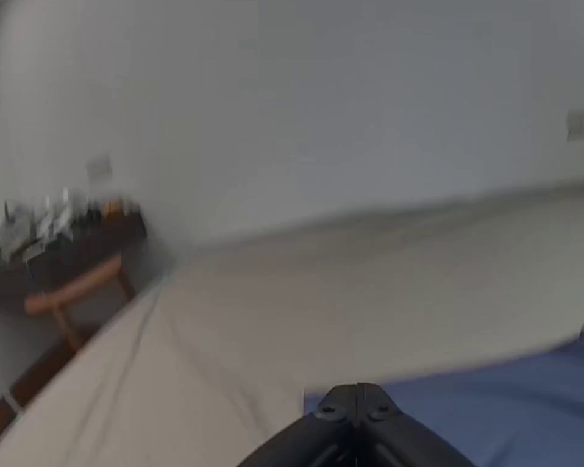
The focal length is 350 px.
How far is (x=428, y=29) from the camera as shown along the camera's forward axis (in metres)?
1.072

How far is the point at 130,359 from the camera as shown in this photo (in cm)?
75.8

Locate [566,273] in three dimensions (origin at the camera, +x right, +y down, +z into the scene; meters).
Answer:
(0.582, 0.087, 0.578)

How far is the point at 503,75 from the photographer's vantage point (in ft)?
3.452

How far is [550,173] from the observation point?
3.661 ft

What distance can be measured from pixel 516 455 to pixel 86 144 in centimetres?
194.0

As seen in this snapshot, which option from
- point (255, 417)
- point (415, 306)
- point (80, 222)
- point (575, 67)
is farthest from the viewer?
point (80, 222)

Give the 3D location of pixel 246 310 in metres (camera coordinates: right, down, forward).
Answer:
(-0.117, 0.191, 0.857)

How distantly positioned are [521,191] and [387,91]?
66.2 centimetres

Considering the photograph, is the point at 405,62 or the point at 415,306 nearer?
the point at 415,306

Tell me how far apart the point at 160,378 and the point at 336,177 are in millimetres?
964

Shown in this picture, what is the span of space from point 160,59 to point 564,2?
1710mm

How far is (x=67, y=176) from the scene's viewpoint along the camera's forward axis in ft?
5.378

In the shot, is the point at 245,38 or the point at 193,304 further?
the point at 245,38

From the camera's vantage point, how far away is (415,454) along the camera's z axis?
0.066m

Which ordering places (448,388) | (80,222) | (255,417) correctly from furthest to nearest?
1. (80,222)
2. (255,417)
3. (448,388)

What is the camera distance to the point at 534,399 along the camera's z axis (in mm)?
347

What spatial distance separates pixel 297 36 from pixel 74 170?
1310 millimetres

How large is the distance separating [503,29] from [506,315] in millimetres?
1118

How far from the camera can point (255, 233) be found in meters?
1.491

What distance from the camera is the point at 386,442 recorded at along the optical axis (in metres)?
0.073

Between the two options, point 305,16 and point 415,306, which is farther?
point 305,16

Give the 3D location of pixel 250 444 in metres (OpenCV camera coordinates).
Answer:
(-0.072, 0.303, 0.442)
